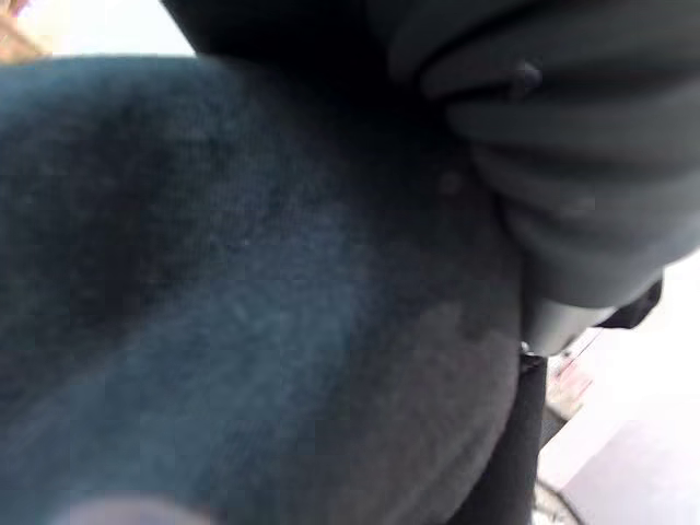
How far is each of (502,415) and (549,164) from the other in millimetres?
60

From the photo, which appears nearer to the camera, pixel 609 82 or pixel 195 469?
pixel 609 82

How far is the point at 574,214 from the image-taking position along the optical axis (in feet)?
0.212

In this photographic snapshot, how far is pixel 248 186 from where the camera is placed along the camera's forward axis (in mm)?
67

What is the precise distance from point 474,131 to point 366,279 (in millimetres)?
36

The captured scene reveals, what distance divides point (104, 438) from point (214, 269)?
0.131ft

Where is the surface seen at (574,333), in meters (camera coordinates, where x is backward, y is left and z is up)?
(-0.091, -0.059, -0.017)

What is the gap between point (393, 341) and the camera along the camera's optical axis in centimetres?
7.0

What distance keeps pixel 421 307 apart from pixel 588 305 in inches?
1.64

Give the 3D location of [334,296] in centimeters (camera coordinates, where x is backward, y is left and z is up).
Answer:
(-6.9, 0.5, -0.5)

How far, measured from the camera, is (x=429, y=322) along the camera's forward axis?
74 mm

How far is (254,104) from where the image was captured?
66 millimetres

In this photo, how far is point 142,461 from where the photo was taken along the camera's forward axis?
0.228 ft

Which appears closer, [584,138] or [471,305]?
[584,138]

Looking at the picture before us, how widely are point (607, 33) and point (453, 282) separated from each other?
1.92 inches

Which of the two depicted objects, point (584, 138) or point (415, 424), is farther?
point (415, 424)

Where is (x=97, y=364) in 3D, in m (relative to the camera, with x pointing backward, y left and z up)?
(-0.061, 0.048, -0.017)

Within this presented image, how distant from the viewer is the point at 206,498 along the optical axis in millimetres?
69

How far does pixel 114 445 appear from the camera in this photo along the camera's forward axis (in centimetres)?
6.8

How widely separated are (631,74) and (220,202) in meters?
0.070

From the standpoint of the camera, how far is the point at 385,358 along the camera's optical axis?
6.9 cm
